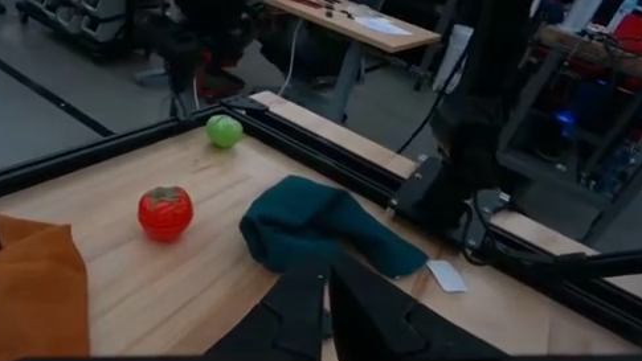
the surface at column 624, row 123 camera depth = 2.75 metres
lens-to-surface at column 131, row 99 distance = 2.63 metres
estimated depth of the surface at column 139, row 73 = 2.94 metres
